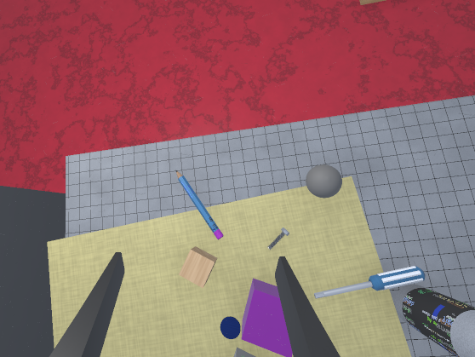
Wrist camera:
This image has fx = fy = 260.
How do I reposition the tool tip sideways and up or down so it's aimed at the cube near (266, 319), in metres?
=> 0.064 m right / 0.158 m down.
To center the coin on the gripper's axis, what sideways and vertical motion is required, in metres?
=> 0.032 m right / 0.214 m down.
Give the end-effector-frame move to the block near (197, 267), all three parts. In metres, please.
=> 0.007 m left / 0.144 m down / 0.108 m forward.
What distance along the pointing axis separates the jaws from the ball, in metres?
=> Approximately 0.153 m.
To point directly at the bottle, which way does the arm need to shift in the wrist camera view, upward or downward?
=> Down.
